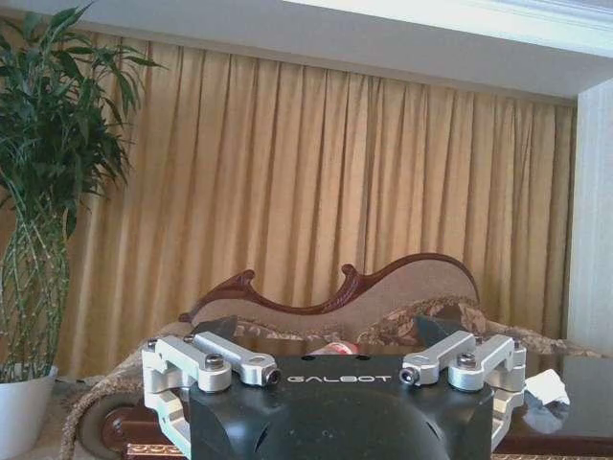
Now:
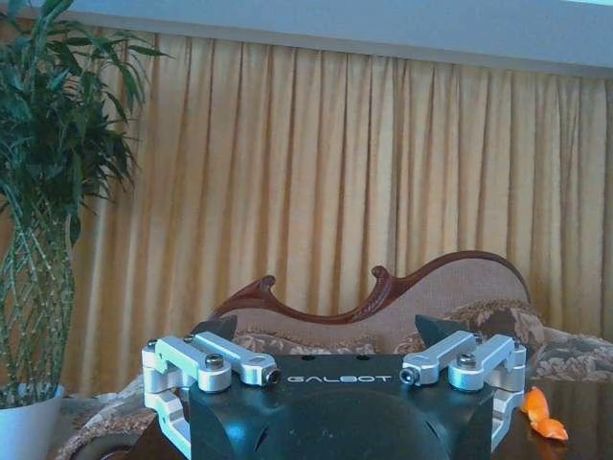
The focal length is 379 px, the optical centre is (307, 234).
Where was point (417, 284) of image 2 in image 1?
[381, 281]
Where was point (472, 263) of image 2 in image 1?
[431, 263]
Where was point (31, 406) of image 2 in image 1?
[28, 382]
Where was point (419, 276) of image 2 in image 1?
[383, 274]
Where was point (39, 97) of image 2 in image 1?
[45, 102]
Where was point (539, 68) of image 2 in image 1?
[498, 92]
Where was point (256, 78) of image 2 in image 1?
[242, 88]
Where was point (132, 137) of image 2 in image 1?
[126, 140]
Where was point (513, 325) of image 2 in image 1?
[460, 317]
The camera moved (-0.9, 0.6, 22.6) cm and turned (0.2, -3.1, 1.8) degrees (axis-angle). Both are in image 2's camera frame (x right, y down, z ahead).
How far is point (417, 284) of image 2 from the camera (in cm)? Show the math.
In image 1: (381, 281)
Lens distortion: small
Without the rotation = (381, 281) rotated by (-0.2, 3.1, -1.8) degrees = (404, 280)
Parallax in x = 404 - 417 = -13 px
Pixels from centre = 404 - 307 = 97 px
Depth = (focal length · move right - pixels from centre · move ahead) / parallax = (379 · (-0.9) - 97 · 22.6) / (-13) = (-341.1 - 2192.2) / (-13) = -2533.3 / (-13) = 194.9 cm
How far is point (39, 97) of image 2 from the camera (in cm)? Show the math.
In image 1: (45, 102)
Lens distortion: small
Without the rotation = (45, 102) rotated by (-0.2, 3.1, -1.8) degrees = (71, 116)
Parallax in x = 71 - 39 = 32 px
Pixels from centre = 71 - 307 = -236 px
Depth = (focal length · move right - pixels from centre · move ahead) / parallax = (379 · (-0.9) - (-236) · 22.6) / 32 = (-341.1 - (-5333.6)) / 32 = 4992.5 / 32 = 156.0 cm
